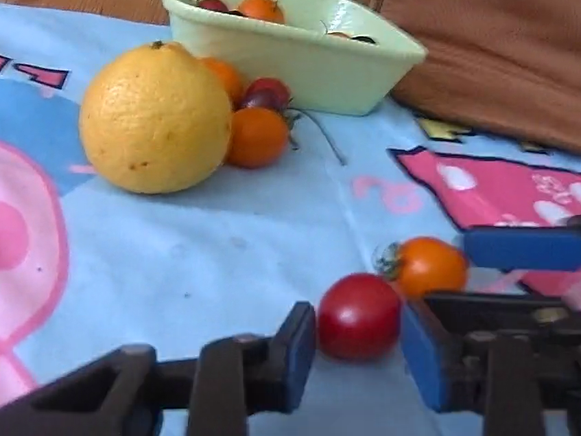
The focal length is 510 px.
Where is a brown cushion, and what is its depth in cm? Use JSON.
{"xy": [537, 19], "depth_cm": 49.5}
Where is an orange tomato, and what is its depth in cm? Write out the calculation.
Position in the image: (258, 130)
Opposite edges: (254, 168), (263, 107)
Apparent size = sqrt((263 - 254)^2 + (168 - 107)^2) = 62 px
Physical size ≈ 2.9 cm
Depth = focal length * physical size / apparent size = 510 * 2.9 / 62 = 23.9 cm
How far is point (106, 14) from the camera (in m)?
0.364
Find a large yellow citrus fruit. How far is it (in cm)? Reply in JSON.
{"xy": [156, 112], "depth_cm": 17.0}
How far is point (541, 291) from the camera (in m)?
0.231
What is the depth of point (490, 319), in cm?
14.6
